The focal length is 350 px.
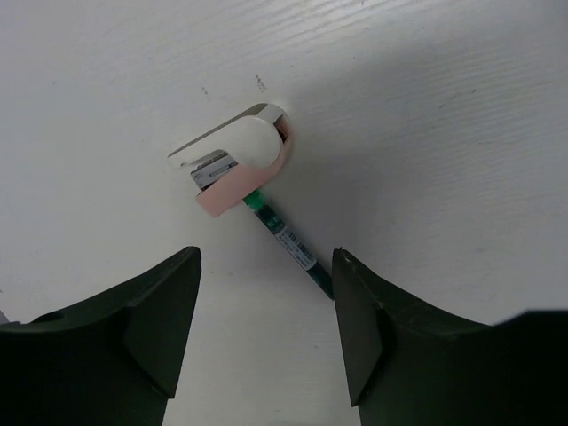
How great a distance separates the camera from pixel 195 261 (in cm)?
14.2

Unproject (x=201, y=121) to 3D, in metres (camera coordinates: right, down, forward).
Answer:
(-0.042, -0.052, 0.190)

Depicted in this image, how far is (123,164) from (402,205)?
0.167 m

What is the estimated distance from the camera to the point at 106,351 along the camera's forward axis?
0.229ft

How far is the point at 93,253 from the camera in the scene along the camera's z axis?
0.261m

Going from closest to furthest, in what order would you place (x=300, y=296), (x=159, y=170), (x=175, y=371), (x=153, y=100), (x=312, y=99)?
(x=175, y=371)
(x=312, y=99)
(x=153, y=100)
(x=159, y=170)
(x=300, y=296)

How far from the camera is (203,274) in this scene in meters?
0.244

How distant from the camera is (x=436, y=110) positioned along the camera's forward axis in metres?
0.159

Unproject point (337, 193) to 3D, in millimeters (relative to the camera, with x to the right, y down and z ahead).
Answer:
(33, -13, 191)

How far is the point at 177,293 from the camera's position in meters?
0.116

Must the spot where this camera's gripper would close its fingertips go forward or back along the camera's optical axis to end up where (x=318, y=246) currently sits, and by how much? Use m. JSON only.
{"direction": "forward", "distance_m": 0.061}

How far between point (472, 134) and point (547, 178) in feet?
0.135

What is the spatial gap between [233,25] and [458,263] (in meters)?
0.171

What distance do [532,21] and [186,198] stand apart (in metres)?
0.188

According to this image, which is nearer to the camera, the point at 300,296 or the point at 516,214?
the point at 516,214

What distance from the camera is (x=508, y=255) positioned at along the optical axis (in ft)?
0.602

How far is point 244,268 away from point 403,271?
100 millimetres

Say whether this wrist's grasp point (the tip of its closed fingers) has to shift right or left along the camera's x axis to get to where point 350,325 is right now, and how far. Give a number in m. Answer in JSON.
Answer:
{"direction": "right", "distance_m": 0.029}

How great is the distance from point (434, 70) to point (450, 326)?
12.5 centimetres

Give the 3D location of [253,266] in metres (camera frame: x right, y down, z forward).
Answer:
(-0.016, 0.033, 0.229)

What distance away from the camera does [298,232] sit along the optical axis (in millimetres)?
209

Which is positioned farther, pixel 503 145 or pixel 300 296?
pixel 300 296

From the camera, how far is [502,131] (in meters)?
0.157

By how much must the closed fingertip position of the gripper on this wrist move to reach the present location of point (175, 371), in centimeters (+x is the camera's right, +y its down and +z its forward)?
(-2.9, 3.6, -3.2)

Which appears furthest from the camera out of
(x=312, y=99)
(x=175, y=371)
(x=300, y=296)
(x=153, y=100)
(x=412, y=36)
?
(x=300, y=296)

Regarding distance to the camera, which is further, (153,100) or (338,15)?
(153,100)

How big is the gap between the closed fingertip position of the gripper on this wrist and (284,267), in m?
0.077
